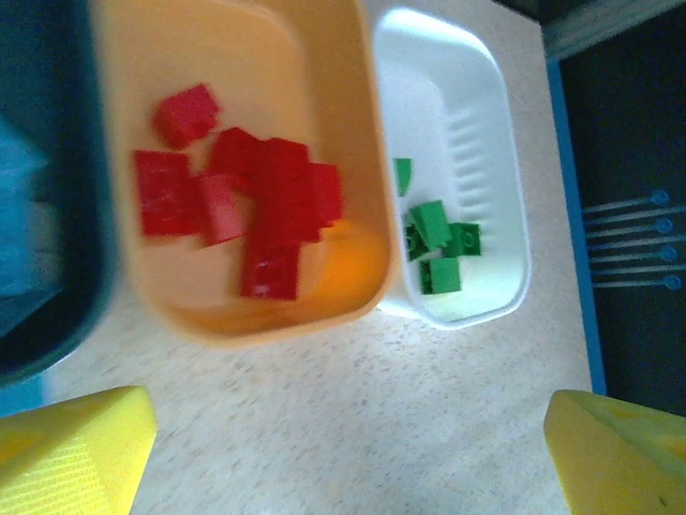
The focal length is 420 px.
A rangefinder aimed at the red lego at (184, 118) accidentally measured the green lego at (465, 241) instead. Is the resulting reading for the red lego at (184, 118) too high or too low? Too high.
If detections are sorted by top-left-origin y in descending order, which comes first, the green brick at (430, 215) or the red lego at (184, 118)? The green brick.
In a nearest-first ordering of the green lego at (465, 241) and the red lego at (184, 118) by distance from the camera, would placing the red lego at (184, 118) second be correct or wrong? Wrong.
If this photo were printed on thin paper and held up to a light, would the green lego at (465, 241) look to the left or right of the red lego at (184, 118) when seen from the back? Left.
Suppose a robot must pull the red lego at (184, 118), not push it, so it ends up further off-centre in the image. Which side of the red lego at (184, 118) should the gripper hold, right or left? Left.
